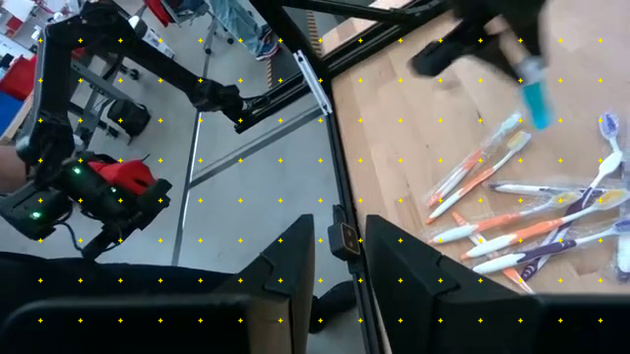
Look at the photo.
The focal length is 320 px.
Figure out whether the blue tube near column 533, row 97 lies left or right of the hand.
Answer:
Right
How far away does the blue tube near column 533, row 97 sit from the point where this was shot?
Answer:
35.2 cm
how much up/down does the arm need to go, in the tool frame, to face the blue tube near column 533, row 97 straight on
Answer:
1.2 cm up
